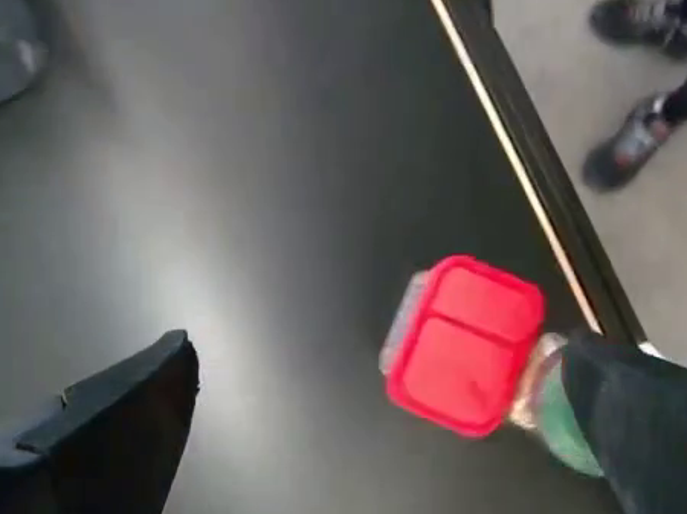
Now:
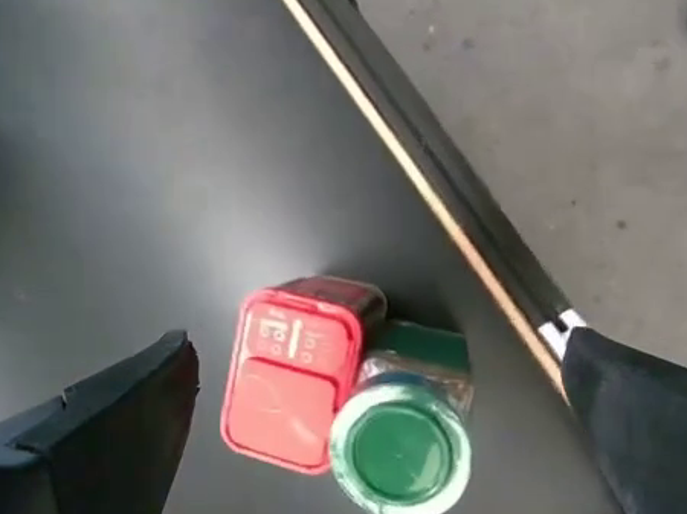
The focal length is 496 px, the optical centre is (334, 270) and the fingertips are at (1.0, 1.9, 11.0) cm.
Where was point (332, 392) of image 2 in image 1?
[506, 357]
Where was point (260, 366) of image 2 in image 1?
[442, 325]
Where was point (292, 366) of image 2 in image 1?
[472, 329]
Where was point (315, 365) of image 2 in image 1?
[493, 329]
